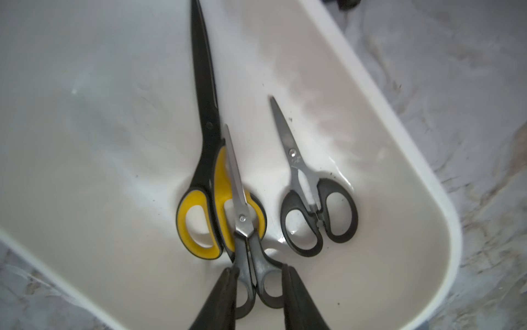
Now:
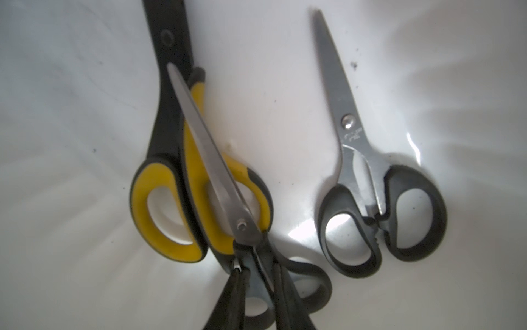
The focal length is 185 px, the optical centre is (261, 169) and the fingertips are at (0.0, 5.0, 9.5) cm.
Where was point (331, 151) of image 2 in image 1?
[285, 170]
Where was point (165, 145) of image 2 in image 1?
[201, 178]
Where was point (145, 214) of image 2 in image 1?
[184, 226]
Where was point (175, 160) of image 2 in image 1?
[206, 188]
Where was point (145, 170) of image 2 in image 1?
[188, 195]
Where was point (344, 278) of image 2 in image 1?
[301, 258]
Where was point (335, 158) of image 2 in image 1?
[288, 174]
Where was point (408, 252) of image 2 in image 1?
[339, 237]
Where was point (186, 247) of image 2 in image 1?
[208, 249]
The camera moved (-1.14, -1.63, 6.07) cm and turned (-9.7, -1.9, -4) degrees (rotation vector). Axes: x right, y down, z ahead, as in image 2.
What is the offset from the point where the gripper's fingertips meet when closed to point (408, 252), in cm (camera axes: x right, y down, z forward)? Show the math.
Match in image 1: (339, 237)
Lens distortion: small
Corrected for the turn = (339, 237) rotated by (9.7, 1.9, 4) degrees = (339, 209)
Shift in x = 339 − 408 = -69 px
Pixels from centre = 339 − 261 = 78 px
Depth = (focal length × move right − pixels from centre × move ahead) / shift = (185 × (-1.14) − 78 × 6.07) / (-69) = (-210.9 − 473.46) / (-69) = -684.36 / (-69) = 9.9 cm
Right of the camera ≈ 7.9 cm
Down from the camera ≈ 4.2 cm
From the fingertips = (right, down, depth) − fingertips = (7.9, 4.2, 9.9) − (0.0, 5.0, 9.5) = (7.9, -0.8, 0.4) cm
Between the fingers? no
